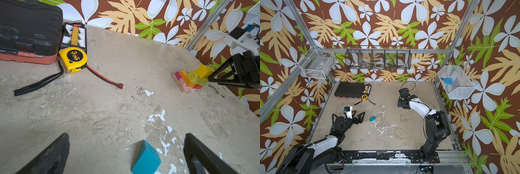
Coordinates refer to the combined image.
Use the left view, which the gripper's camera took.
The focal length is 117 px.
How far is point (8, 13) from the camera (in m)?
0.24
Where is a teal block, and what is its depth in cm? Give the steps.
Location: (146, 160)
Endpoints: (136, 157), (158, 166)
Size in the image = √((158 - 136)² + (166 - 157)²) = 24 px
True size ≈ 3.6 cm
Distance = focal length · true size / size in the image = 117 · 3.6 / 24 = 17.6 cm
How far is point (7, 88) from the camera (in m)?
0.20
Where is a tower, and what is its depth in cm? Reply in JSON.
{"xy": [191, 79], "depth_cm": 37.4}
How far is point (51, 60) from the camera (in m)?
0.25
